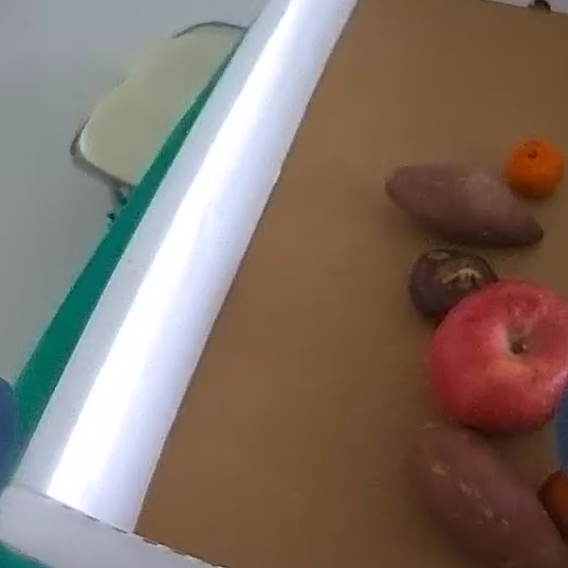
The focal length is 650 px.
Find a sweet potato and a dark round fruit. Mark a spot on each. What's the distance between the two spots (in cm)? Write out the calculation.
Sweet potato: pixel (475, 499), depth: about 22.6 cm
Dark round fruit: pixel (445, 275), depth: about 30.9 cm
Gap across the image: about 7.9 cm
Depth gap = 30.9 - 22.6 = 8.3 cm
Distance = sqrt(gap across the image^2 + depth gap^2) = sqrt(7.9^2 + 8.3^2) = 11.5 cm
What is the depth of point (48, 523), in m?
0.163
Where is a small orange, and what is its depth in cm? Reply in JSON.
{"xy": [533, 165], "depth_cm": 34.7}
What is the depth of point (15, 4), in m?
1.654
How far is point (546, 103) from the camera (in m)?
0.406
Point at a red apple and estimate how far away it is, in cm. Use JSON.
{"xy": [504, 356], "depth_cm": 24.8}
